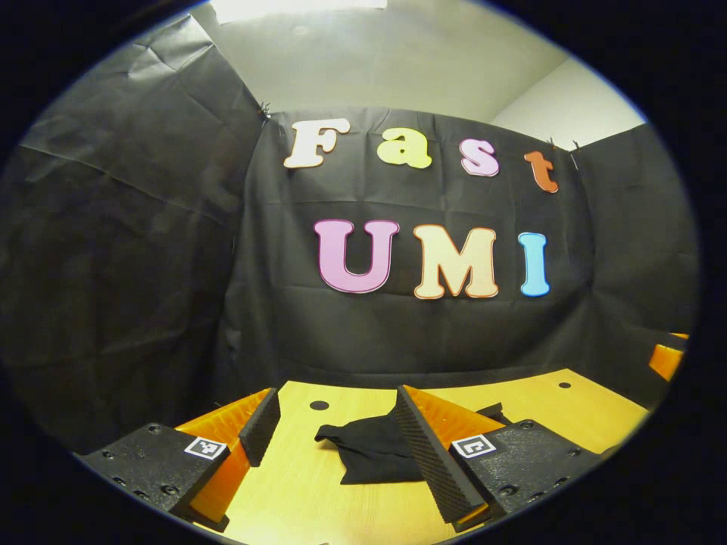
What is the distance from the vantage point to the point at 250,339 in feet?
2.712

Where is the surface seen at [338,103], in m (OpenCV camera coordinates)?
(-0.102, -1.028, 0.977)

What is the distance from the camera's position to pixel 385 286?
828mm

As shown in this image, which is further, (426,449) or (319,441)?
(319,441)

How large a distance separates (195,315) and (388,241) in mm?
700

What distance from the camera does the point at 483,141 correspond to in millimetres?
841

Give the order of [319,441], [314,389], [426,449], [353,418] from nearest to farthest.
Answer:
[426,449] < [319,441] < [353,418] < [314,389]

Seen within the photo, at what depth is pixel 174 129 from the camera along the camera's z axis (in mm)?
367

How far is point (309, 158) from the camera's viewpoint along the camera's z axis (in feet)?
2.976

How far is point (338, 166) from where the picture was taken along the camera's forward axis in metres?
0.890

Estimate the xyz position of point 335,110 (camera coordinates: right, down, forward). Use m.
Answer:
(-0.107, -0.902, 0.916)

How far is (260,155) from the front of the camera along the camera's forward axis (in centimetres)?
90.4

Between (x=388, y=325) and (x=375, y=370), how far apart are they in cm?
20.3

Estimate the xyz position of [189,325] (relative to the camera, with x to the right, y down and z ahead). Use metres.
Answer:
(-0.504, 0.177, 0.554)

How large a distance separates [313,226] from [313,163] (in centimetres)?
33.0

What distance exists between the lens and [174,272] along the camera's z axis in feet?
1.610

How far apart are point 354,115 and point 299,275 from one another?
34.60 inches

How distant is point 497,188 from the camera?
82.0cm

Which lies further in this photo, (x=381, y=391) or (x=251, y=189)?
(x=251, y=189)

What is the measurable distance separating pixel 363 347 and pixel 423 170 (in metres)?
0.797

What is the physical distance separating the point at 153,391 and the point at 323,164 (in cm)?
106.3

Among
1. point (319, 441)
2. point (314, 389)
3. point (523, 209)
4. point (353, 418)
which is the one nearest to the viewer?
point (319, 441)

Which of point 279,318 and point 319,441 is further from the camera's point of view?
point 279,318
